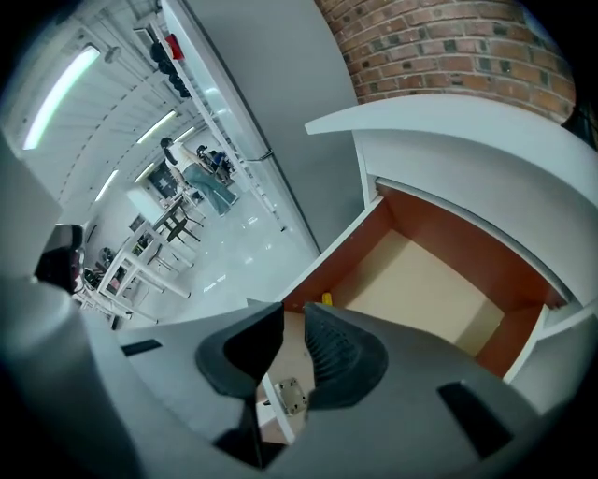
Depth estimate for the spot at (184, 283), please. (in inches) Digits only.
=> 54.7
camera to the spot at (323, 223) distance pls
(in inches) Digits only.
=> 29.5
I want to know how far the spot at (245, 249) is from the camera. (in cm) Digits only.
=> 137.4
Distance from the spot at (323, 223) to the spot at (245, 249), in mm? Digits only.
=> 936
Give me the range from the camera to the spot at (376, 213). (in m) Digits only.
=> 0.225
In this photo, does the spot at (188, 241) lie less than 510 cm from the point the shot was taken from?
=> yes
